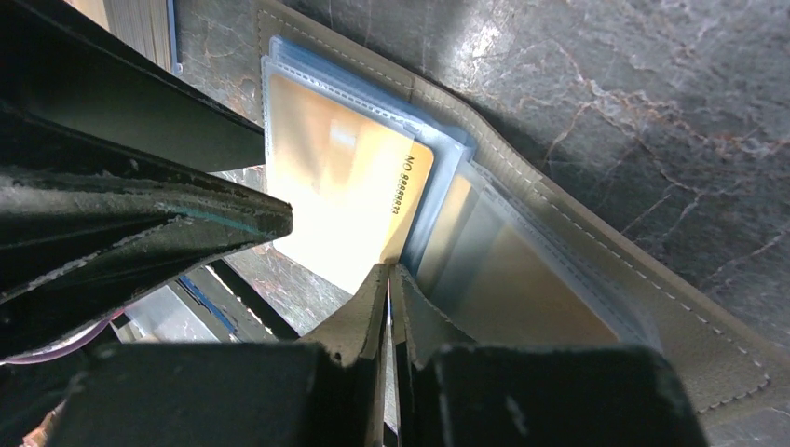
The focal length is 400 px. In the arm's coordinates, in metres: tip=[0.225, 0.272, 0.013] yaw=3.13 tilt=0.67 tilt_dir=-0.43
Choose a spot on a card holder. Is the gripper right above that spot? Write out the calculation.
Card holder: pixel (733, 368)
Spot straight below the gripper: (401, 260)
Offset right in the picture ≈ 0.098 m
Offset up in the picture ≈ 0.019 m, ignoring height (the point only appears below the landing spot because of the viewpoint)
Picture right, in the arm's axes = (cos(yaw), sin(yaw)) = (cos(3.13), sin(3.13)) = (-1.000, 0.012)
Picture up, in the arm's axes = (-sin(yaw), cos(yaw)) = (-0.012, -1.000)
Move = offset right * picture right + offset up * picture up = 0.098 * (-1.000, 0.012) + 0.019 * (-0.012, -1.000) = (-0.098, -0.018) m
Goal = tip + move = (0.225, 0.272) + (-0.098, -0.018) = (0.127, 0.254) m
Length of the move = sqrt((-0.098)^2 + (-0.018)^2) = 0.100 m
Lined up (within 0.02 m)? 0.100 >= 0.02, so no
